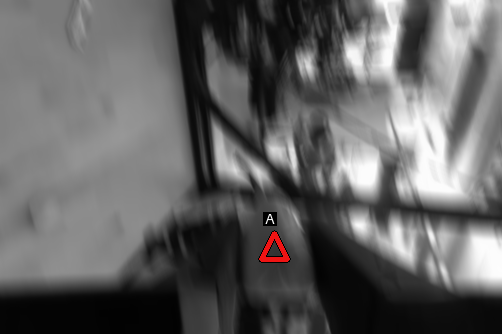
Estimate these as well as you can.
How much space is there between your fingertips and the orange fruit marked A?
0.8 inches

